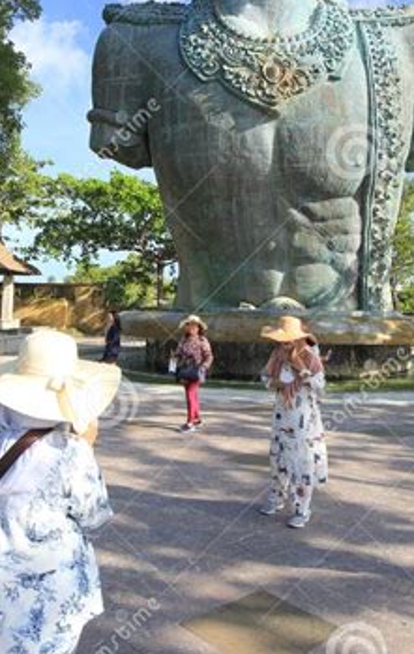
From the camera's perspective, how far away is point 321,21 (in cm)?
1271

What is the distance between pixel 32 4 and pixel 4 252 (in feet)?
47.3

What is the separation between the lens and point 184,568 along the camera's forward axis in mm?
4197

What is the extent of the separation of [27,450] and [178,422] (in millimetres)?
6584

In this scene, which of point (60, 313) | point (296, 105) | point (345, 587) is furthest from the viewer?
point (60, 313)

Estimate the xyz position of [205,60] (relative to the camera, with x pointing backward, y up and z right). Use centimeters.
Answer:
(-1256, 533, -3)

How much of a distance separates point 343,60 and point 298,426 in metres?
10.0

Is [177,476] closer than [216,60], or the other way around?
[177,476]

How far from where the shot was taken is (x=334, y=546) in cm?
456

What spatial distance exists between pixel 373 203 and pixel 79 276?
33.0m

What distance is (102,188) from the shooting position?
3704 cm

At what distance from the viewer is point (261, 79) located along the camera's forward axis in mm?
12217

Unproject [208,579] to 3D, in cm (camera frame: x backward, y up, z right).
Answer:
(-404, -155, 2)

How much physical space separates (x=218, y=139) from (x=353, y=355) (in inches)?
198

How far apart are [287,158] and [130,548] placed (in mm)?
9581

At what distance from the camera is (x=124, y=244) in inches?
1476

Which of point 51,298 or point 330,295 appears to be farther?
point 51,298

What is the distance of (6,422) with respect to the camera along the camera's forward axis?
2260 mm

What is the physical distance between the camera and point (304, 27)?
42.1 feet

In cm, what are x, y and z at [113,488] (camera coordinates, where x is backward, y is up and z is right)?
(-580, -141, -82)

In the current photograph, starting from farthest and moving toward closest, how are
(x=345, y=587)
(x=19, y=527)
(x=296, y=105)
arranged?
(x=296, y=105)
(x=345, y=587)
(x=19, y=527)

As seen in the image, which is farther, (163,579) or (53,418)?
(163,579)

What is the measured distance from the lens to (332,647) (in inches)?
130
